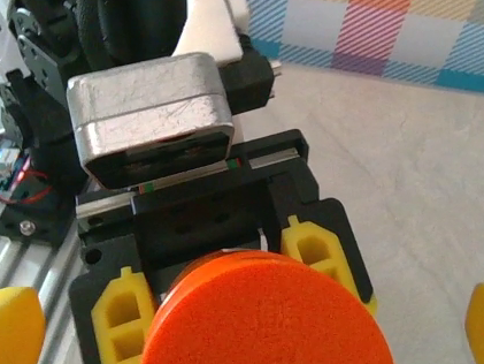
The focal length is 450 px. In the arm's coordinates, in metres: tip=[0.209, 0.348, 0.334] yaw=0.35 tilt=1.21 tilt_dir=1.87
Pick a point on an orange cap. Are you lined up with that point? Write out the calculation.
Orange cap: at (256, 335)
Going straight down, the gripper lands at: (252, 311)
Gap right in the picture ≈ -0.001 m
Gap up in the picture ≈ -0.009 m
Picture right, in the arm's axes = (cos(yaw), sin(yaw)) = (cos(0.35), sin(0.35)) = (0.939, 0.343)
Picture up, in the arm's axes = (-sin(yaw), cos(yaw)) = (-0.343, 0.939)
Move = gap right × picture right + gap up × picture up = -0.001 × (0.939, 0.343) + (-0.009) × (-0.343, 0.939) = (0.002, -0.009) m
Goal = tip + move = (0.209, 0.348) + (0.002, -0.009) = (0.211, 0.339) m
Distance to move = √(0.002² + (-0.009)²) = 0.009 m
Lined up (within 0.02 m)? 0.009 < 0.02, so yes
